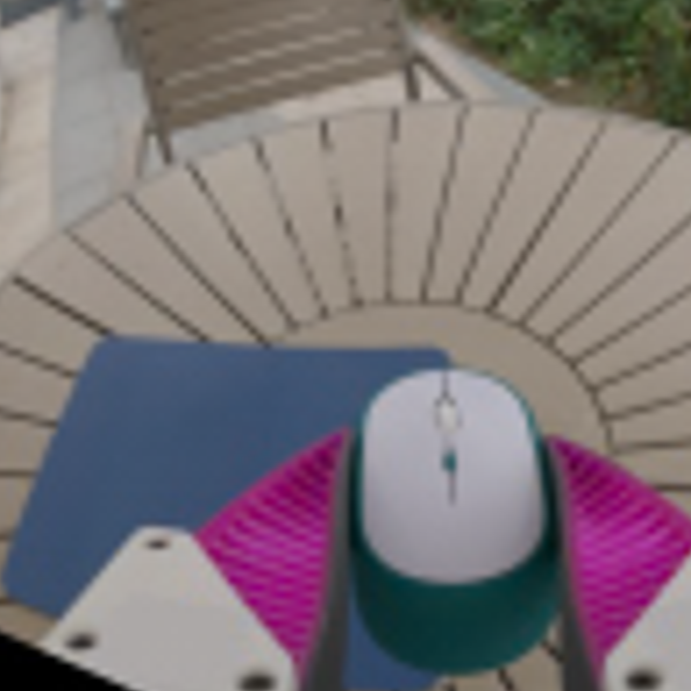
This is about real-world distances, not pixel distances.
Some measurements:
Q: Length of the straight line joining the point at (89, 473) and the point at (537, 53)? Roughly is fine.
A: 2.11 metres
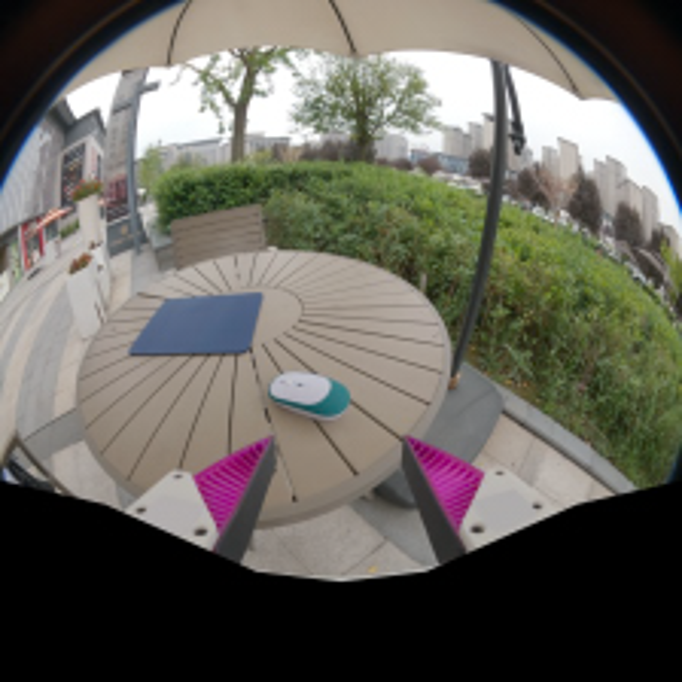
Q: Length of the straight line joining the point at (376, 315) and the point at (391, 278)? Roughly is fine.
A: 0.20 metres
